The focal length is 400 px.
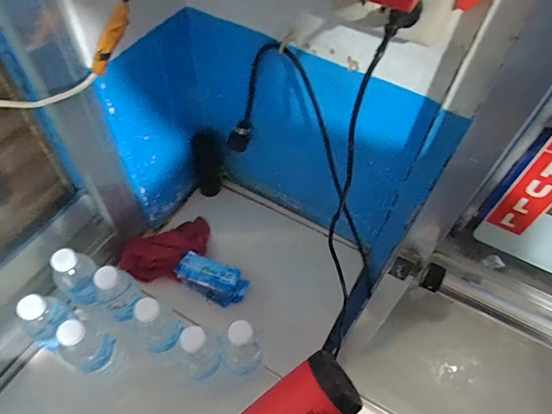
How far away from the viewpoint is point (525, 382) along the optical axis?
1.477 meters

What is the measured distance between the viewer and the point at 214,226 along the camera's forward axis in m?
0.841

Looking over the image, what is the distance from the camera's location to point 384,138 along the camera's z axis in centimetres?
62.0

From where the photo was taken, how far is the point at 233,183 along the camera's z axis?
2.922 feet

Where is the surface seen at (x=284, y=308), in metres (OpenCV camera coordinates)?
(0.017, 0.196, 0.780)

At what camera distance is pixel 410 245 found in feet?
2.205

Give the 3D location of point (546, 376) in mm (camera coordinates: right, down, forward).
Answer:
(967, 606, 1444)

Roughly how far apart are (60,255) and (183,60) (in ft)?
1.232

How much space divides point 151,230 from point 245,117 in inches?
12.24

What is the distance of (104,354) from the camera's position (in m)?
0.568

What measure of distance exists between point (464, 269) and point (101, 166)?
1.943 feet

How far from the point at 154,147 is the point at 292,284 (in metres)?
0.358

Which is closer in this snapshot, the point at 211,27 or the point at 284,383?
the point at 284,383

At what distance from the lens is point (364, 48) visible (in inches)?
20.30

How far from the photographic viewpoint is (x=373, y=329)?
5.118ft

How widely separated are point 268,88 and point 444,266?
1.314 ft

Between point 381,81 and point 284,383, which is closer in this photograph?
point 284,383

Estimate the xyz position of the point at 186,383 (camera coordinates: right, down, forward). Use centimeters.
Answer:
(-14.5, 28.7, 65.5)

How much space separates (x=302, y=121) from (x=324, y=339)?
396 mm

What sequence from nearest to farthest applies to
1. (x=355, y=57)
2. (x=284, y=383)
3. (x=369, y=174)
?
(x=284, y=383), (x=355, y=57), (x=369, y=174)

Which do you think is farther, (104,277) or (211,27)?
(211,27)

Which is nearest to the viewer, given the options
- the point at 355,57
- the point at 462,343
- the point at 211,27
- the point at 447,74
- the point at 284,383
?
the point at 284,383

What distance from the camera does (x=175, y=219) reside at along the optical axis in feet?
2.790
